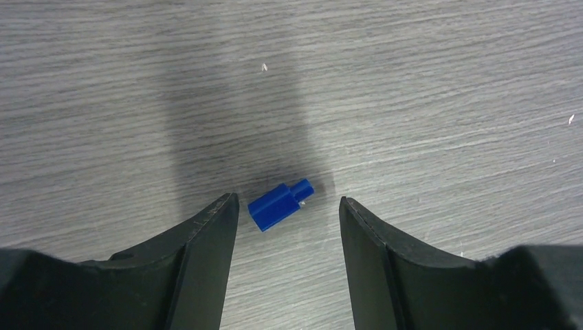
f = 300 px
**Figure out whether pixel (257, 309) or pixel (100, 239) is nearer the camera.**
Pixel (100, 239)

**Quick one: pixel (184, 24) or pixel (290, 141), which is farther out from the camera?**
Pixel (290, 141)

**How far from the camera would you say pixel (369, 73) is?**
~6.0in

**farther from camera: pixel (141, 179) or pixel (526, 194)?**
Pixel (526, 194)

